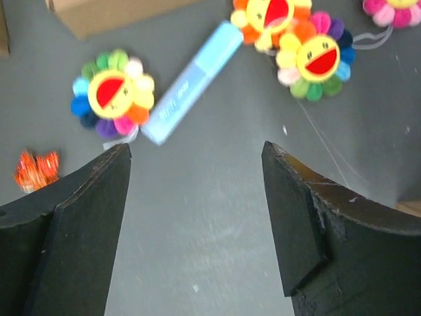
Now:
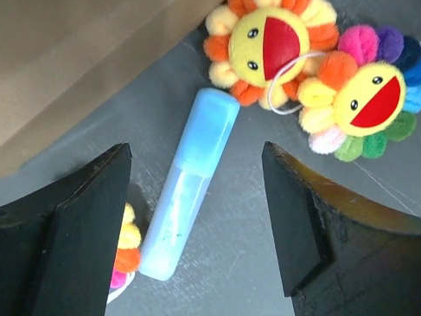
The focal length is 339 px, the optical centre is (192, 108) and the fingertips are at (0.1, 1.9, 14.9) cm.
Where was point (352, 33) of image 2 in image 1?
[318, 14]
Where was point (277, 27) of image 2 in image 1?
out of view
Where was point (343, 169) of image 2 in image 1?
[292, 102]
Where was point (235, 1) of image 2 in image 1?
out of view
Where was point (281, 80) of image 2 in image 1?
[272, 30]
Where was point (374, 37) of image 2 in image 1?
[329, 21]
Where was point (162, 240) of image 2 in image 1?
[167, 110]
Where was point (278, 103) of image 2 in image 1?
[266, 45]
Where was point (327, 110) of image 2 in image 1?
[293, 54]
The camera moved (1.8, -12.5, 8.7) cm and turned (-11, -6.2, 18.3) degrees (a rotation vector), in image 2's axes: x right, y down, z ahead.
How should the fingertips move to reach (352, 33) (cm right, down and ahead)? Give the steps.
Same point in image 1: (318, 14)
Lens distortion: small
Corrected for the turn = (318, 14) rotated by (11, 6.2, -18.3) degrees = (322, -114)
Parallax in y = -114 − 33 = -147 px
Pixels from centre = -114 − 108 = -222 px
Depth = (focal length × move down − pixels from centre × move ahead) ÷ parallax = (339 × (-12.5) − (-222) × 8.7) ÷ (-147) = (-4237.5 − (-1931.4)) ÷ (-147) = -2306.1 ÷ (-147) = 15.7 cm
Right of the camera = (x − centre x) × depth ÷ focal length = (352 − 192) × 15.7 ÷ 339 = 7.4 cm
Down from the camera = (y − centre y) × depth ÷ focal length = (33 − 108) × 15.7 ÷ 339 = -3.5 cm
From the fingertips = (right, down, depth) − fingertips = (7.4, -3.5, 15.7) − (0.1, 1.9, 14.9) = (7.3, -5.4, 0.8) cm
If I closed now, would that point be between the fingertips? no
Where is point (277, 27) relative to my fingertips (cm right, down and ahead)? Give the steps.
Same point in image 1: out of view, so can't triangulate
Depth ≈ 16.2 cm
Right of the camera = (x − centre x) × depth ÷ focal length = (277 − 192) × 16.2 ÷ 339 = 4.1 cm
Down from the camera = (y − centre y) × depth ÷ focal length = (27 − 108) × 16.2 ÷ 339 = -3.9 cm
From the fingertips = (right, down, depth) − fingertips = (4.1, -3.9, 16.2) − (0.1, 1.9, 14.9) = (4.0, -5.8, 1.3) cm
If I closed now, would that point be between the fingertips? no
